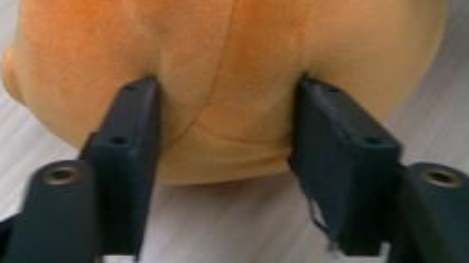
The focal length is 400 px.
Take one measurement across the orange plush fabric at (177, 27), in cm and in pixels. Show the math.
Real size ≈ 12.0 cm
Endpoints: (19, 27), (442, 27)
Size in pixels = 442 - 19 = 423 px
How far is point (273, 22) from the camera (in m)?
0.091
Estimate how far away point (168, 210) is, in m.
0.156
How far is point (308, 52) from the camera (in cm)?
9.6
